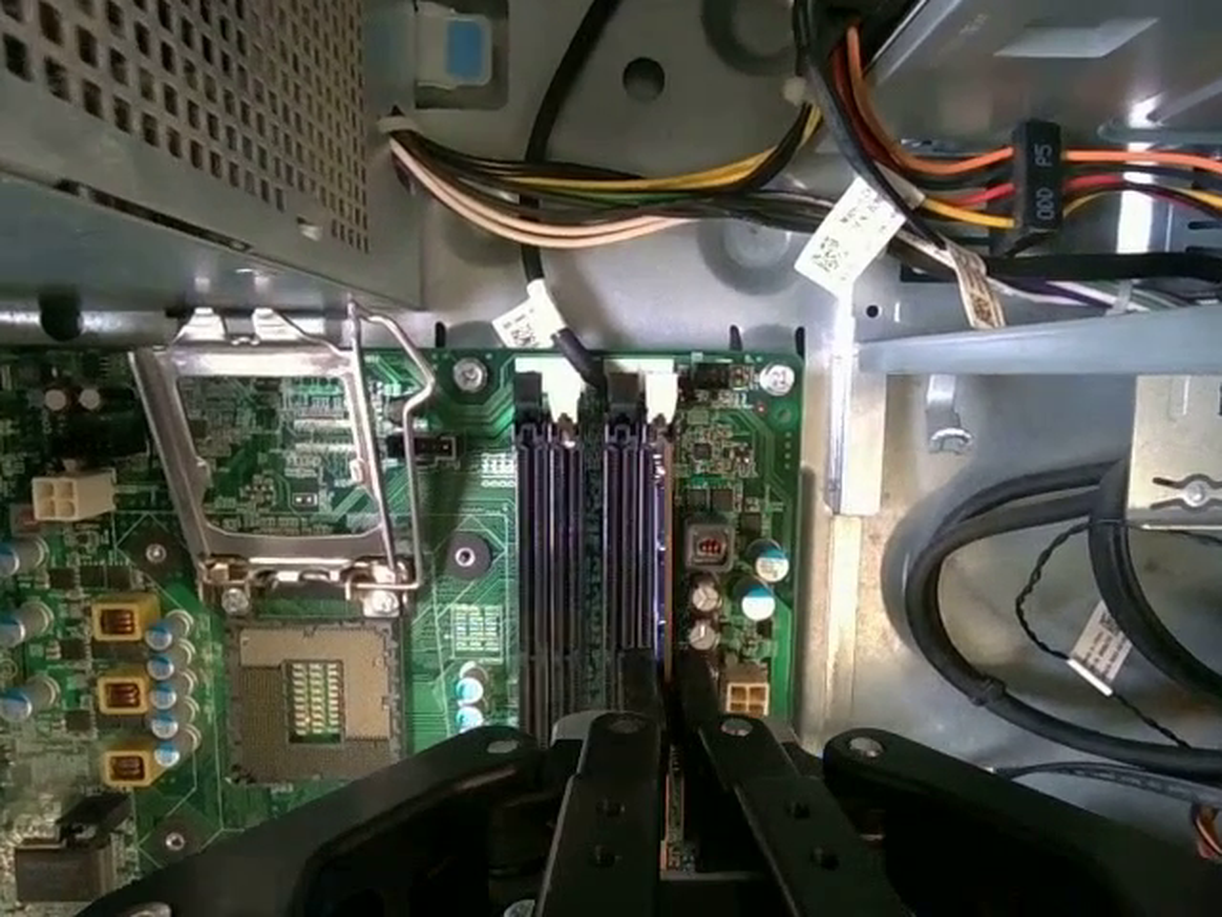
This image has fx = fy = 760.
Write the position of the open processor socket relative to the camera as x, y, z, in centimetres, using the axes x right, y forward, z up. (-7.6, 18.6, -6.0)
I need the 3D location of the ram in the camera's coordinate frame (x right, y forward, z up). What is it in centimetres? (0.8, 16.2, -2.3)
